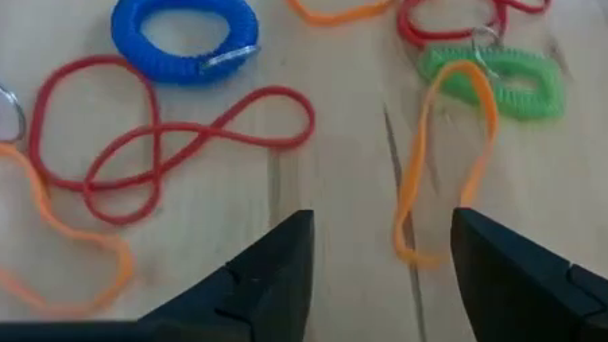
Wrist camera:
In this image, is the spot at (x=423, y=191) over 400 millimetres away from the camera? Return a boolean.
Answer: false
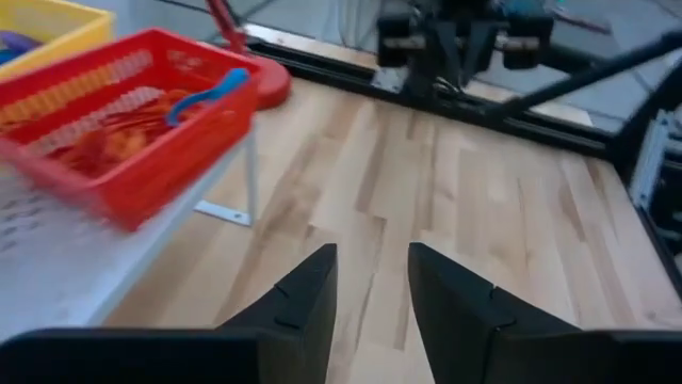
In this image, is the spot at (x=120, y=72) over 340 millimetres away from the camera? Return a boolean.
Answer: false
